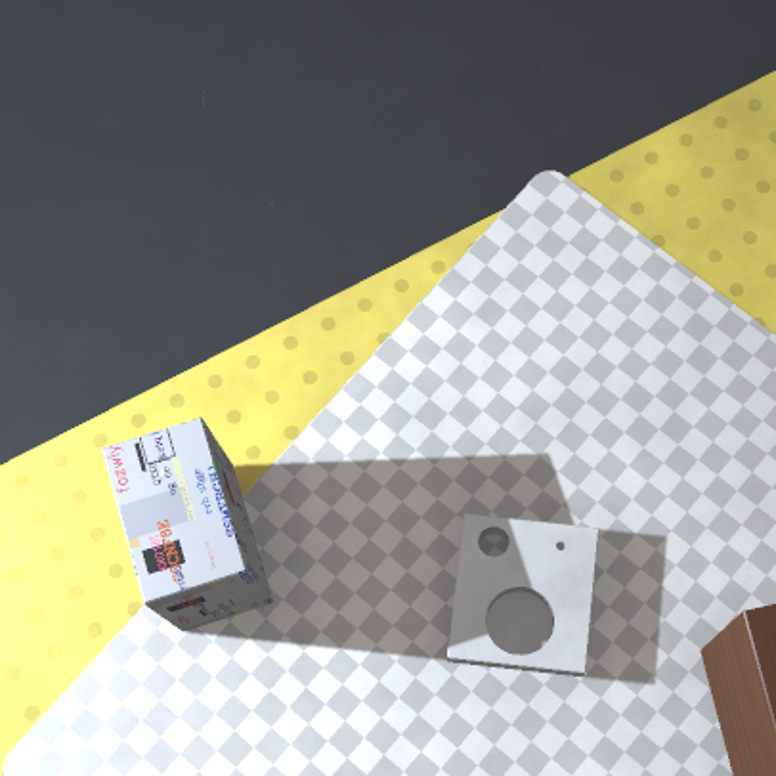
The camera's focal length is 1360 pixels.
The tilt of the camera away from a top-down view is 20°.
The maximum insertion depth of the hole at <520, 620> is 0.014 metres.
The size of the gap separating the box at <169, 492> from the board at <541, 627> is 0.095 metres.
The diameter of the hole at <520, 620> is 0.035 metres.
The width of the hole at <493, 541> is 0.016 metres.
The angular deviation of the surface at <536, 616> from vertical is 89°.
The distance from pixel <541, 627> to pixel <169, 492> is 0.203 metres.
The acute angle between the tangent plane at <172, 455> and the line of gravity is 90°.
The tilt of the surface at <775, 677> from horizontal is 0°.
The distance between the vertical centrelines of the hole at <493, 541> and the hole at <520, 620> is 0.044 metres.
